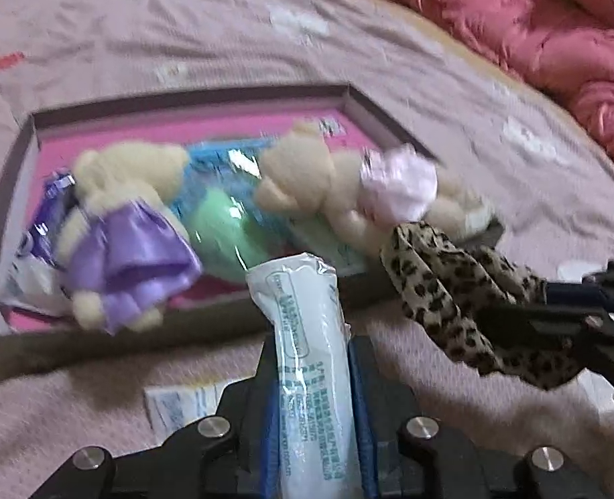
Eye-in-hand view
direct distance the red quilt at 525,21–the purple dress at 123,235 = 92.5 cm
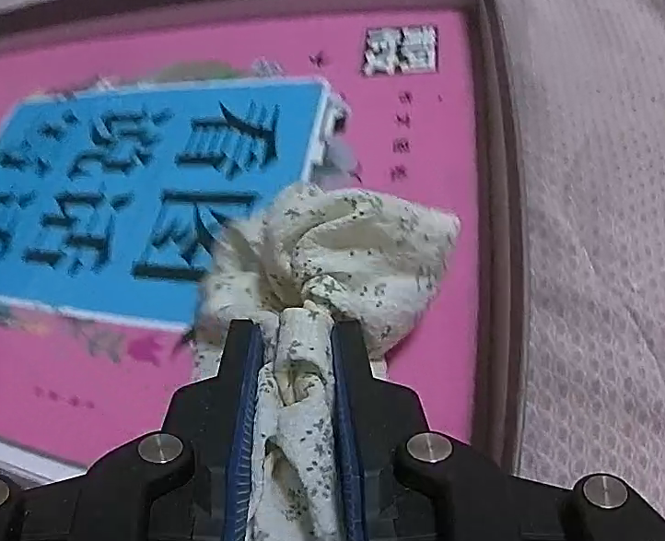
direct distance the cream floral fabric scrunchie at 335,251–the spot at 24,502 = 8.2 cm
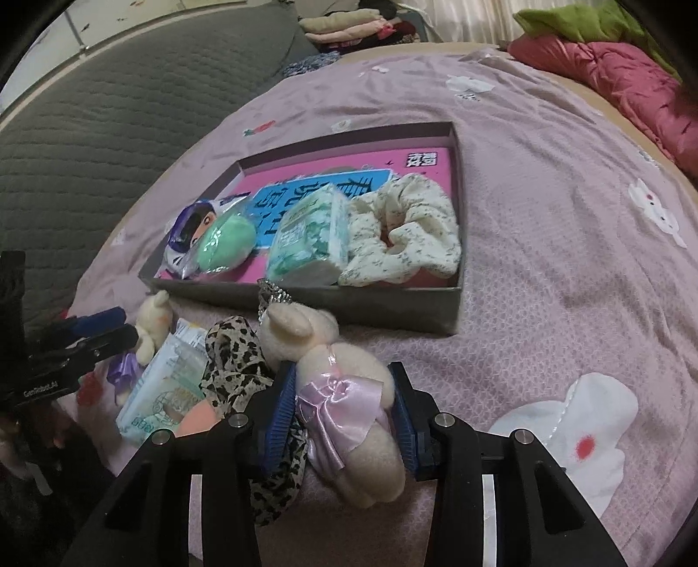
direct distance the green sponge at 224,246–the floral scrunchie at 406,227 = 13.1 cm
